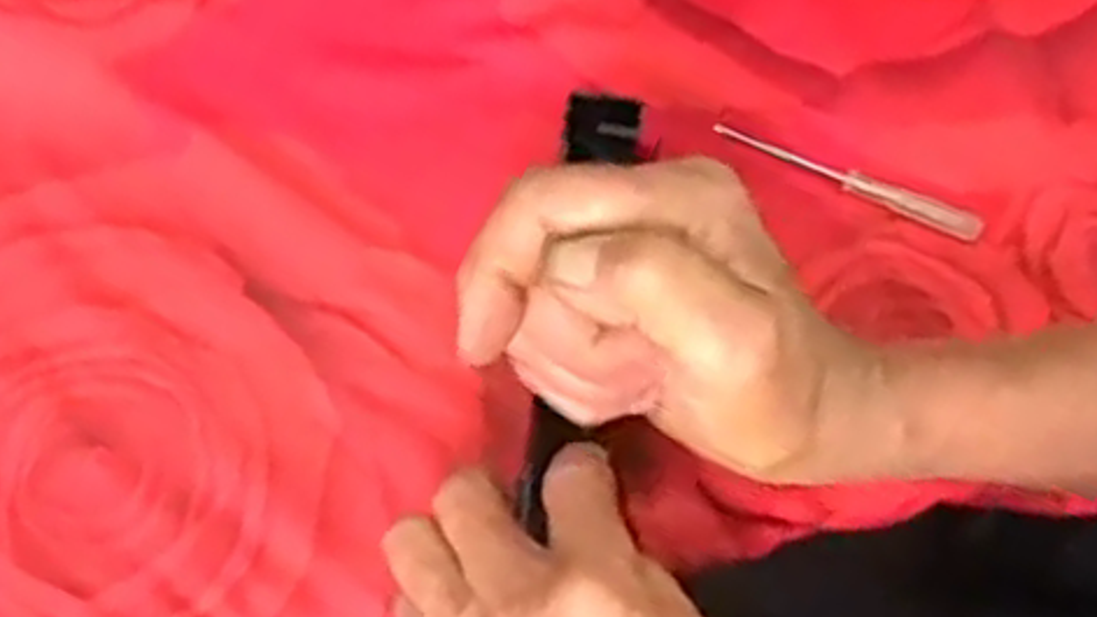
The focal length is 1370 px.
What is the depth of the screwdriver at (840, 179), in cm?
44.8
